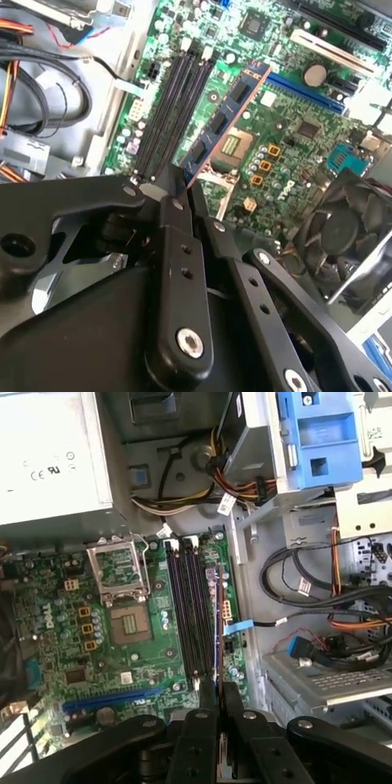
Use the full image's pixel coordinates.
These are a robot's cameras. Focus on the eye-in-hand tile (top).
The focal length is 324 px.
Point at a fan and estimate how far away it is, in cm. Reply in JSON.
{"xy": [352, 233], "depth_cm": 26.2}
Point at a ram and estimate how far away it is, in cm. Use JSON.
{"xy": [227, 118], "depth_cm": 14.6}
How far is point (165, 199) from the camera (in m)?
0.12
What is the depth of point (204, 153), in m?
0.15
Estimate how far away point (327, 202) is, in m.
0.31
